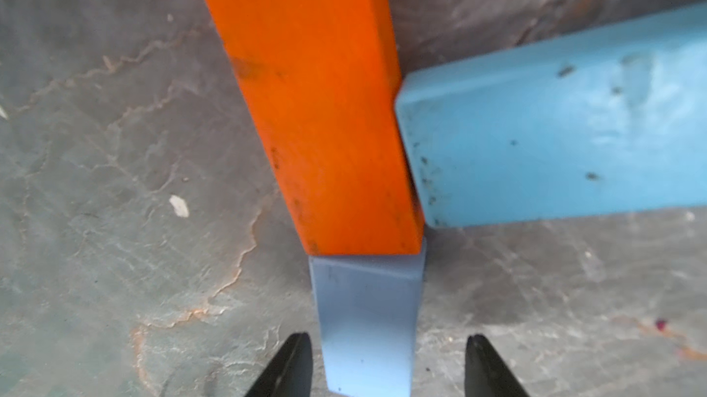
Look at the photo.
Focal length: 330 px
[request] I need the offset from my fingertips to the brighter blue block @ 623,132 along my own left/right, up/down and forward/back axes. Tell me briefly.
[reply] I'd say 37mm right, 70mm up and 14mm back.
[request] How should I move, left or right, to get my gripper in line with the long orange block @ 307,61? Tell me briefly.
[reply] I'd say left.
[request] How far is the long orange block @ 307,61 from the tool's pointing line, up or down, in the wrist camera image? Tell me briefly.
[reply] About 78mm up.
